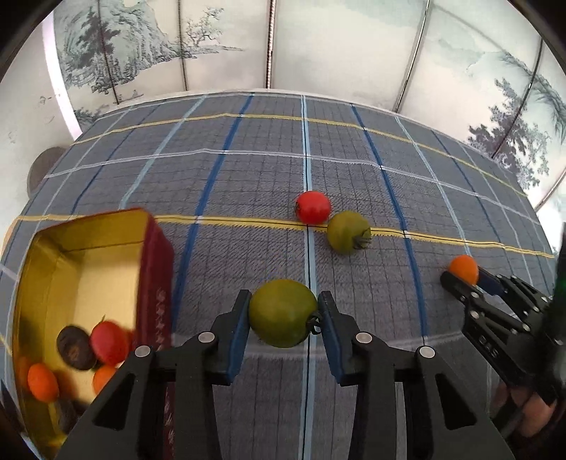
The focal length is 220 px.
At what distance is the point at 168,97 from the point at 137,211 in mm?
422

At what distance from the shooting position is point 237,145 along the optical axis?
0.847 ft

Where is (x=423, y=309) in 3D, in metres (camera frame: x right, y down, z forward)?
(0.124, 0.062, 0.156)

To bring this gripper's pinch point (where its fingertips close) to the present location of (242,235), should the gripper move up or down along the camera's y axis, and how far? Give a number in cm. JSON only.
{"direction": "up", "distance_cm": 3.8}

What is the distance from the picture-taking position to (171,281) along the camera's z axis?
0.156 meters

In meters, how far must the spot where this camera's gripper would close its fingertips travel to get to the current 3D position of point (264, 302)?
0.034

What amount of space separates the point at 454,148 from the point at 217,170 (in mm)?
504

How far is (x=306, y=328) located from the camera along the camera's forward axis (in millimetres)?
98

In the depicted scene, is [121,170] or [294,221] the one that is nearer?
[294,221]

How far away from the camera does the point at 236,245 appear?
7.10 inches

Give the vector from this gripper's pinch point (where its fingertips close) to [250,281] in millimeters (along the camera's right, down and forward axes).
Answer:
(-25, -2, 34)

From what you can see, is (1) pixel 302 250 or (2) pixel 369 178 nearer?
(1) pixel 302 250

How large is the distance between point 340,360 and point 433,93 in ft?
2.973

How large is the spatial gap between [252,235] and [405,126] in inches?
15.90

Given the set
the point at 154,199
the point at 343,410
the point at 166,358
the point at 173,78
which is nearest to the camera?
the point at 166,358

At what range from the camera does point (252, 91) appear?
15.01 inches

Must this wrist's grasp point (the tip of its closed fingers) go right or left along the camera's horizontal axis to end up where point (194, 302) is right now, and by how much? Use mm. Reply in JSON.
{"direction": "left", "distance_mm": 67}

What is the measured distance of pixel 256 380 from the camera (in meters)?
0.125

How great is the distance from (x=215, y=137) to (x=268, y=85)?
0.559 m

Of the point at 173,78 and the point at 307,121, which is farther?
the point at 173,78

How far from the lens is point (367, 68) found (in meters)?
0.535

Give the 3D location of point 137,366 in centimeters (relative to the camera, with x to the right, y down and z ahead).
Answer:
(-5.0, 4.3, 5.2)

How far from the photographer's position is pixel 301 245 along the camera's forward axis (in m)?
0.185

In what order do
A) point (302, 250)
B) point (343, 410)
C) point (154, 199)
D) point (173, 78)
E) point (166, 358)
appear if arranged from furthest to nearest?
point (173, 78)
point (154, 199)
point (302, 250)
point (343, 410)
point (166, 358)

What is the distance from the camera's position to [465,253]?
0.193m

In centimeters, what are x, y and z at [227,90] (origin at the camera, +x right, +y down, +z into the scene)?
(-12.2, -32.6, 38.3)

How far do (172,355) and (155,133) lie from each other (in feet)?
1.134
